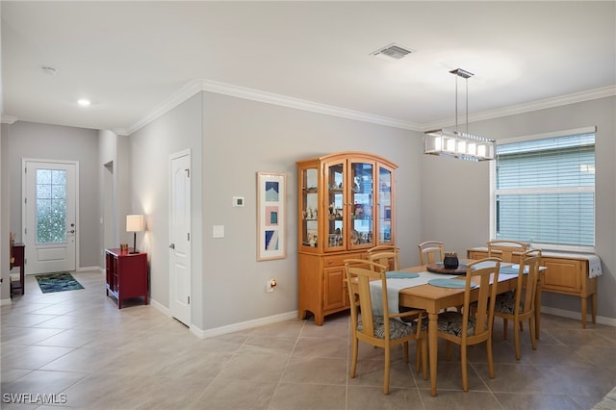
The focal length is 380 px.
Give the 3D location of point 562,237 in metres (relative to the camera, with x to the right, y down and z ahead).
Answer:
(3.24, 0.41, 4.85)

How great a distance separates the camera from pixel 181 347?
3.79 m

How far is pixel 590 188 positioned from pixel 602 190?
157 mm

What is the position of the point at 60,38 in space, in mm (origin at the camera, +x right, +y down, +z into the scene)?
(-1959, -1312, 3012)

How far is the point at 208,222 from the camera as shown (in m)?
4.09

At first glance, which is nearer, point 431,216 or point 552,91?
point 552,91

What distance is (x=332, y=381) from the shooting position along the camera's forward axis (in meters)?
3.04

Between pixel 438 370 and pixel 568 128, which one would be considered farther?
pixel 568 128

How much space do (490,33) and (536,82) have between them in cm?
160

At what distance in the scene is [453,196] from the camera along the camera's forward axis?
5871 mm

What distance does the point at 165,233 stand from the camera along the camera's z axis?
16.5ft

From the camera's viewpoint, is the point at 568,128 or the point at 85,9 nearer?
the point at 85,9

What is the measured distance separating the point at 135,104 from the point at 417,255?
4.73 metres

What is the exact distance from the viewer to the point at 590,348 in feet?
12.1

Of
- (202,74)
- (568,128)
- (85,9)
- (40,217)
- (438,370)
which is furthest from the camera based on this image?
(40,217)

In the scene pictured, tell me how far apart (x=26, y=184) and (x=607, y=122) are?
31.7ft

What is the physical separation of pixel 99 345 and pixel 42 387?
0.89m

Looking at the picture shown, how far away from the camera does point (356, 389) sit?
291 cm

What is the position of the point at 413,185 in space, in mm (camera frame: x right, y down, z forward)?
(1722, -322, 6227)

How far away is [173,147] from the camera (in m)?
4.75

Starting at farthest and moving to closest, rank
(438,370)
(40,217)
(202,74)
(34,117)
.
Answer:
1. (40,217)
2. (34,117)
3. (202,74)
4. (438,370)

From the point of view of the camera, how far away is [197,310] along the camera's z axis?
413 cm

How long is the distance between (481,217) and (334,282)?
2.52m
